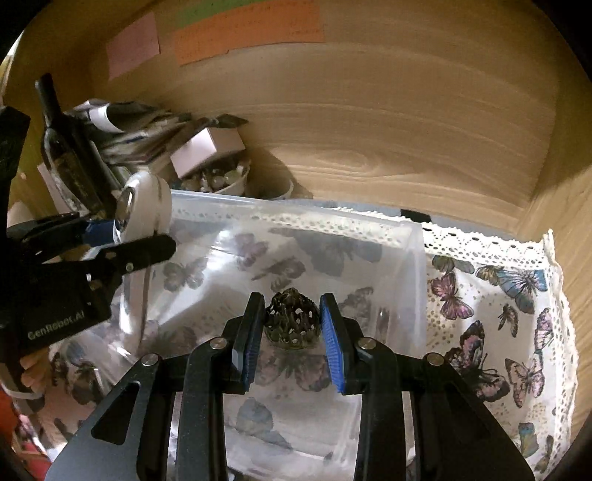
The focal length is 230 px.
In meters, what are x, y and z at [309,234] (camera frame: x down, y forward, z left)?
(-0.012, 0.244, -0.020)

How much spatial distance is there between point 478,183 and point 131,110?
489mm

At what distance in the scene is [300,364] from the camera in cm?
15.2

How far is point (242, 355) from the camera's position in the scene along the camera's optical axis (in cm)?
7.2

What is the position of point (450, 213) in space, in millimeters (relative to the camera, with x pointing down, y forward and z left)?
(-46, 265, -228)

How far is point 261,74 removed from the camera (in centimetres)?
21.8

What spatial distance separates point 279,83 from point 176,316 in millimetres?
277

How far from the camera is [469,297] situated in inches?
6.62

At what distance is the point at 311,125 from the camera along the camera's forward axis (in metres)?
0.25

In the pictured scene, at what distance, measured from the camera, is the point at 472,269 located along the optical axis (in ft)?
0.62

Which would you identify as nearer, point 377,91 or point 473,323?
point 473,323

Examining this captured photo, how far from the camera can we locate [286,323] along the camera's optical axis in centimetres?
11.0

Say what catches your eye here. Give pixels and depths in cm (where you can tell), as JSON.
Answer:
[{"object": "butterfly-print cloth", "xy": [511, 296]}, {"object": "pale pink box", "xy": [207, 148], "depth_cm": 23.3}, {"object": "clear bin", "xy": [414, 237]}, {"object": "small dark perforated metal dome", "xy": [292, 322], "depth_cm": 11.0}, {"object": "dark bottle", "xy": [63, 148]}]

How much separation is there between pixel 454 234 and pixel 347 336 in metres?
0.21

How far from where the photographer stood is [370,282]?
0.20 meters

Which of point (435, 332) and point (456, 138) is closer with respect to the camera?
point (435, 332)

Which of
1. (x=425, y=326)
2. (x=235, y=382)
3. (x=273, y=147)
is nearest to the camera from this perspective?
(x=235, y=382)

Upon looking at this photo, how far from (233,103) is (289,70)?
0.294ft
